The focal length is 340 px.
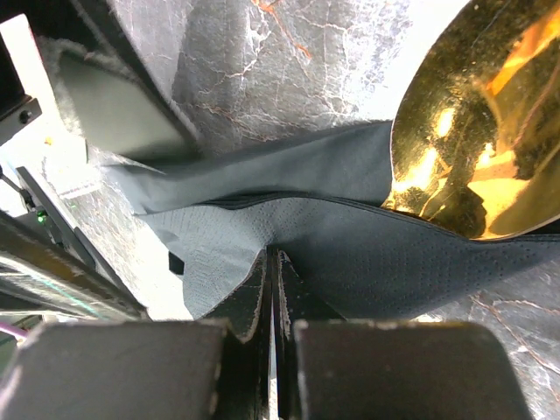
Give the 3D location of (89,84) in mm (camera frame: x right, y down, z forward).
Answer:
(-71, -48, 128)

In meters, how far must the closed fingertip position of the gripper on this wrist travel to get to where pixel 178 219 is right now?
0.060

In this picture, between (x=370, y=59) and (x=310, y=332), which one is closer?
(x=310, y=332)

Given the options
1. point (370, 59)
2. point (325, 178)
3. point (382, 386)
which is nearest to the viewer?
point (382, 386)

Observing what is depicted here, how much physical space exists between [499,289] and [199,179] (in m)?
0.119

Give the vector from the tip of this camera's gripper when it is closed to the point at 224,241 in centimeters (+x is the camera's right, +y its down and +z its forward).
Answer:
(-2.4, -0.6, 1.4)

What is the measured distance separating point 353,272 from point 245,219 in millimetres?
51

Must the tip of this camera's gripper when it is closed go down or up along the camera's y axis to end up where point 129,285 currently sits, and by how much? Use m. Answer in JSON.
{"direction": "down", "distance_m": 0.054}

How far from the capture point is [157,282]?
10.89 inches

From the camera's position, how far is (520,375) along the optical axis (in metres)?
0.099

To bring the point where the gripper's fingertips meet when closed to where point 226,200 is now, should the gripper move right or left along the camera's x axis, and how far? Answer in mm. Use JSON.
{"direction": "left", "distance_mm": 21}

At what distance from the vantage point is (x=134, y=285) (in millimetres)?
327

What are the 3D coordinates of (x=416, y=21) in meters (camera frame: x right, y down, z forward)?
(0.034, -0.046, 0.082)

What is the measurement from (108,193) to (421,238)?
0.256 meters

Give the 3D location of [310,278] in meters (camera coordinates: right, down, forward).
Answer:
(0.012, 0.026, 0.134)

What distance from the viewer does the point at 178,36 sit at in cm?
14.4

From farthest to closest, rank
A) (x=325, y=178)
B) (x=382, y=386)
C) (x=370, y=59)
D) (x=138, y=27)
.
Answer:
(x=138, y=27), (x=325, y=178), (x=370, y=59), (x=382, y=386)

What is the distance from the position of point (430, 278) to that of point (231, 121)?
9.6 centimetres

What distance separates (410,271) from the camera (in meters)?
0.103

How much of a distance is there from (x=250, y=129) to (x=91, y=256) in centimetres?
33.9

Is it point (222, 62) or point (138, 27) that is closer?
point (222, 62)

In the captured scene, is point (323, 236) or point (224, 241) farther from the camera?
point (224, 241)

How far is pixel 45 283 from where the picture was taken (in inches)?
3.90

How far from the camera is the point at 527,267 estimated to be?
0.083 metres

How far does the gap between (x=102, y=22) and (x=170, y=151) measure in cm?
5.1

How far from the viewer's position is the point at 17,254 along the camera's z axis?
0.090 meters

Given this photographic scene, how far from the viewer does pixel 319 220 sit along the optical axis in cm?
12.3
